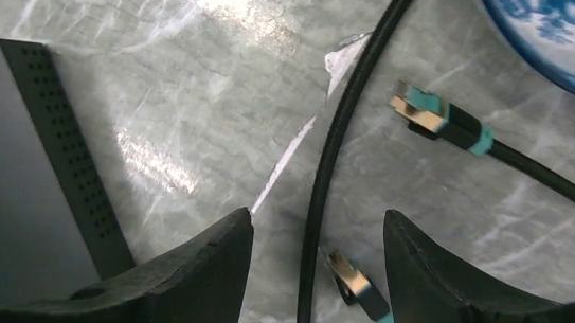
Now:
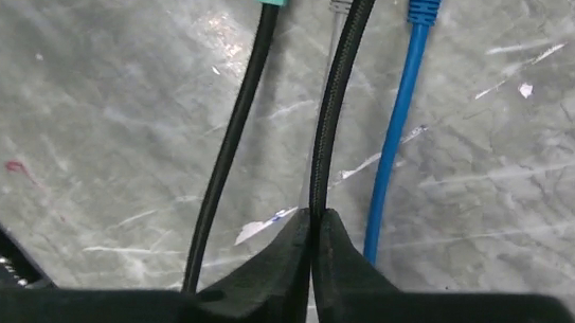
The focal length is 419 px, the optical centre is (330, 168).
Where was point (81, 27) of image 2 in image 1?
out of view
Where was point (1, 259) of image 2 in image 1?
out of view
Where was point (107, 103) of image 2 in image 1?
out of view
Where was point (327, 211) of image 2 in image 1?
on the gripper
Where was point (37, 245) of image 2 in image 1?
out of view
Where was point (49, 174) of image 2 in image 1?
out of view
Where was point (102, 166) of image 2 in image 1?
out of view
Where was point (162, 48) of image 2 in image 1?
out of view
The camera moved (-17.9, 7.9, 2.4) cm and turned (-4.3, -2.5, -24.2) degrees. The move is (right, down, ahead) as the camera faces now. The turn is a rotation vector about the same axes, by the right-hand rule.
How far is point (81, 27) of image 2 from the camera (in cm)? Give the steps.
Match in image 1: out of view, so can't triangulate
Depth by eye ≈ 18.5 cm
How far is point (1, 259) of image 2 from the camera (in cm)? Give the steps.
Match in image 1: out of view, so can't triangulate
Depth by eye ≈ 22.4 cm
